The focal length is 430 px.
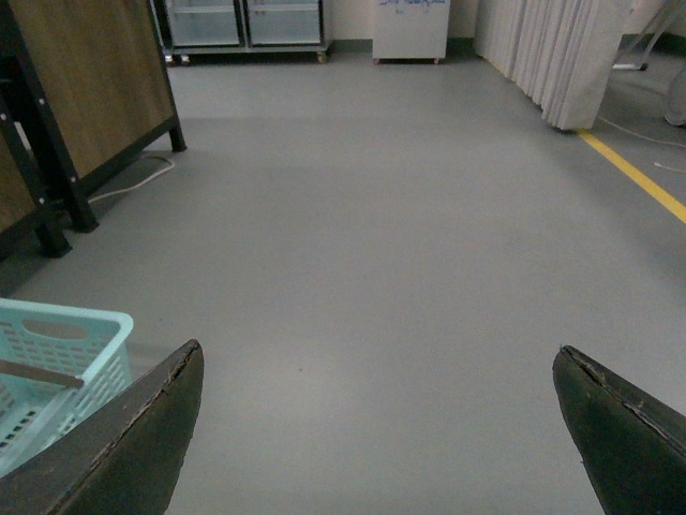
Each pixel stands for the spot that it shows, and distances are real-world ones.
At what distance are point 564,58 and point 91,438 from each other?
229.3cm

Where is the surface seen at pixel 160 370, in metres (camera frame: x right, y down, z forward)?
(-0.036, 0.021, 0.085)

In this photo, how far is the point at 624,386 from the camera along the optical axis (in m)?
0.08

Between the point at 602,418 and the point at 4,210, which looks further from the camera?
the point at 4,210

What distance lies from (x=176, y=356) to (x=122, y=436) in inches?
0.87

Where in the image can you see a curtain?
(557, 55)

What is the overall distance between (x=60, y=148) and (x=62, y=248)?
0.27 metres

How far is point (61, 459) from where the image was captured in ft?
0.21

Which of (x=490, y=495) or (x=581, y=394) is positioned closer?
(x=581, y=394)

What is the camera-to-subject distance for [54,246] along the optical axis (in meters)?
1.13

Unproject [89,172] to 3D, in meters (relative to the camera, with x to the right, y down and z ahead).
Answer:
(-0.760, -0.271, 1.267)

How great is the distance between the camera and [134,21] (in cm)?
145.8

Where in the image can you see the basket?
(102, 334)

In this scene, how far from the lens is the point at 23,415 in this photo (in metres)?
0.72

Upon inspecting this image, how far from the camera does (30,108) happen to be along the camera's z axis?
1063 mm

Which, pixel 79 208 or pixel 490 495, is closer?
pixel 490 495

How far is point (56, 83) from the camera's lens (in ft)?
3.70

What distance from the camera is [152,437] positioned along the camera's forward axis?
77mm

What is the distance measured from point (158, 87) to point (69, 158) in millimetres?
597
